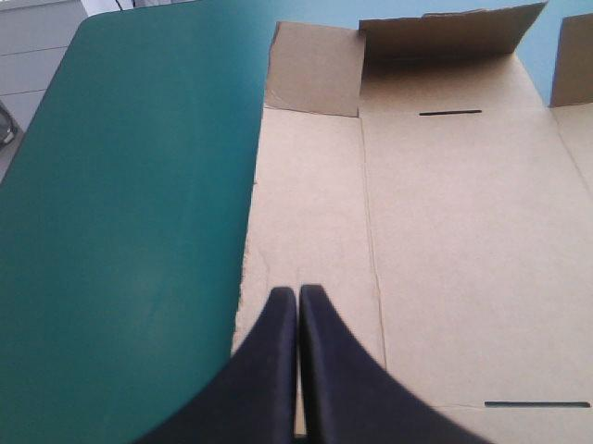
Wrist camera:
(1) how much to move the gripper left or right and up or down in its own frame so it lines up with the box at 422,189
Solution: 114 mm right / 61 mm down.
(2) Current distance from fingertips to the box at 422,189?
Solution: 303 mm.
